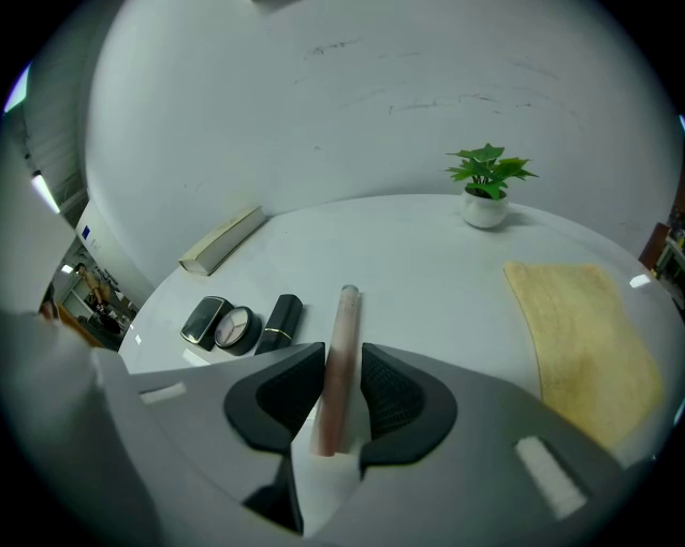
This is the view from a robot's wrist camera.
Operator: Kindly provide the distance between the point at (213, 286) and the point at (419, 242). (Unit: cm)
Robot: 33 cm
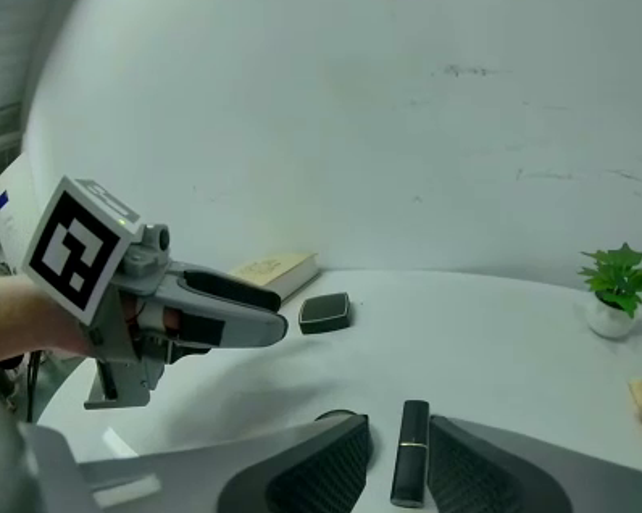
Operator: Kindly provide the distance between the point at (273, 392) and the point at (278, 220). (Unit: cm)
Robot: 35 cm
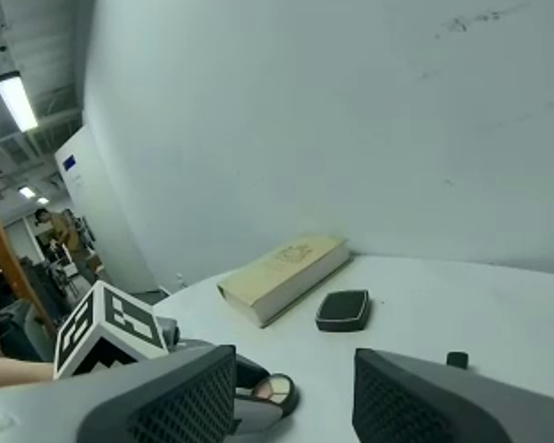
Operator: Kindly provide the distance between the point at (488, 95) and the point at (386, 381). (Unit: cm)
Robot: 34 cm
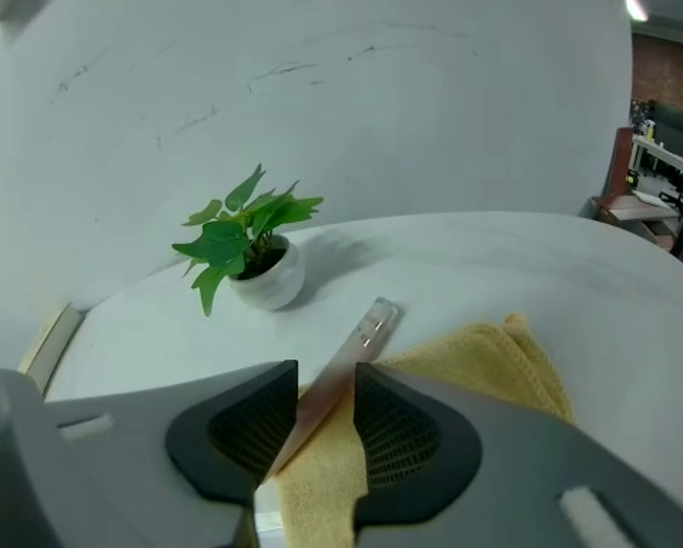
Operator: Kindly provide the distance between the point at (348, 74) and the point at (140, 206). (Unit: cm)
Robot: 34 cm
